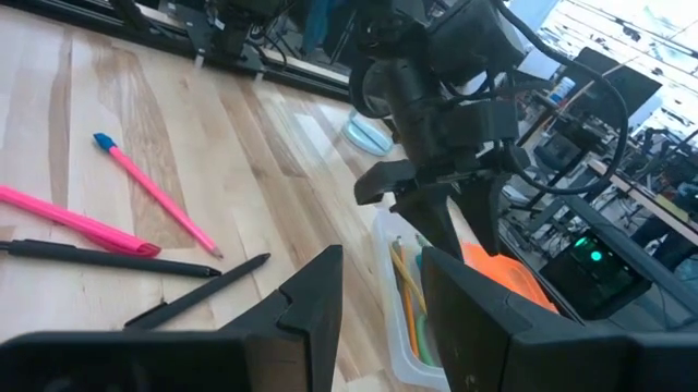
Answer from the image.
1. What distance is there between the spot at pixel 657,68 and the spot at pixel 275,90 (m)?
About 4.59 m, straight-line.
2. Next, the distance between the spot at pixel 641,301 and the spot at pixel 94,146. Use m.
I'd say 3.39 m.
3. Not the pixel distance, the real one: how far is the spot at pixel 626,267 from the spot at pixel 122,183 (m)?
They're about 2.91 m apart.
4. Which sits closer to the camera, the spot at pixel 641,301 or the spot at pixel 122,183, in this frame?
Going with the spot at pixel 122,183.
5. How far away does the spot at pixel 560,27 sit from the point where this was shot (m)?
4.24 m.
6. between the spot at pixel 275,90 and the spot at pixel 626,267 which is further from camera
The spot at pixel 626,267 is deeper.
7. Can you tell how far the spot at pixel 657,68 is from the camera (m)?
I'd say 3.63 m.
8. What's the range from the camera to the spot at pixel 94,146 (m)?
Close to 0.34 m.
